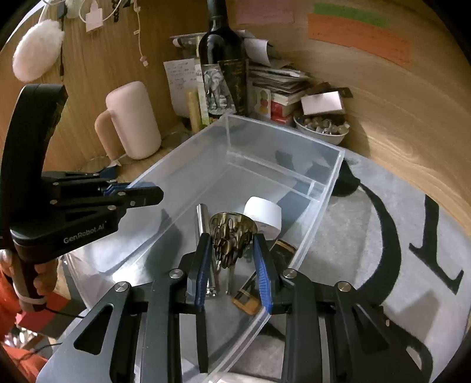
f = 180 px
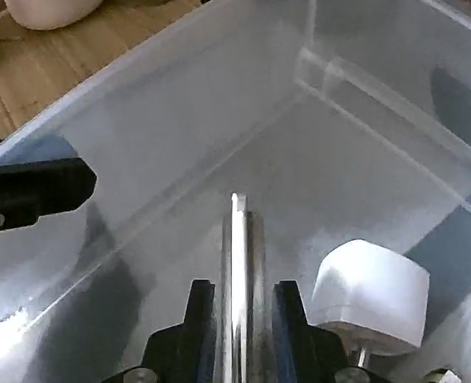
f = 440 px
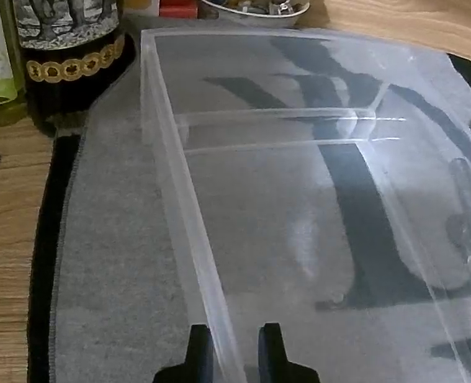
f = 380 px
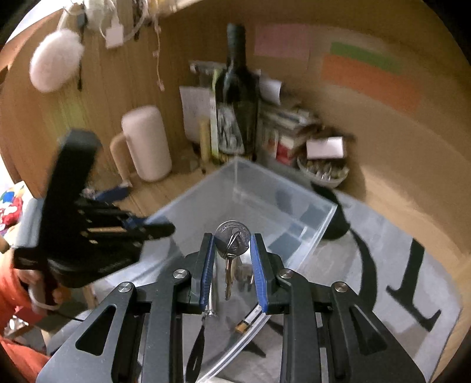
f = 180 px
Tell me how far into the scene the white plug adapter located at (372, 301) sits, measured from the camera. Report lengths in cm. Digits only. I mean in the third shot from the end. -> 12.7
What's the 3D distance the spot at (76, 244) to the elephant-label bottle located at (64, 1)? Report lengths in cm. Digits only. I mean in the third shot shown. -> 12.4
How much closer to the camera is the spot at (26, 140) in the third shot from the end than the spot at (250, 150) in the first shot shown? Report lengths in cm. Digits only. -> 13.0
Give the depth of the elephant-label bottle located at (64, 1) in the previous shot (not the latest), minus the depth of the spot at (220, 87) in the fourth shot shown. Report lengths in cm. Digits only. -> -9.1
